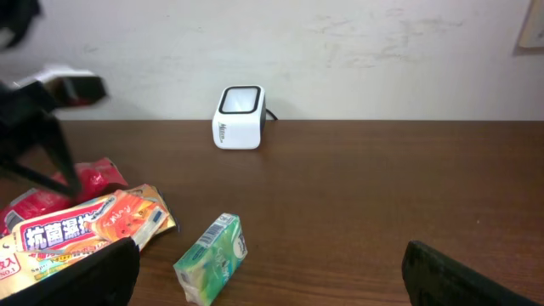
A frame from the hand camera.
Operator: Would a gripper starting at the left edge of the image have less or more risk of hitting the glossy red plastic snack packet seen at (36, 203) than one at the right edge?
Robot: More
Operator: Working rightmost-first in the camera view, which should be grasped before the other, the glossy red plastic snack packet seen at (36, 203) or the teal pack?
Robot: The teal pack
